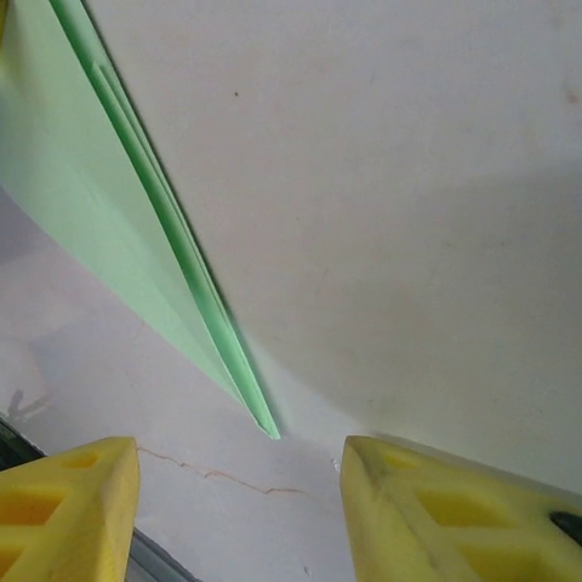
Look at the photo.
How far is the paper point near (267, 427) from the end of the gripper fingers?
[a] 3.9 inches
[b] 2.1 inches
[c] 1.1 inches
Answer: [c] 1.1 inches
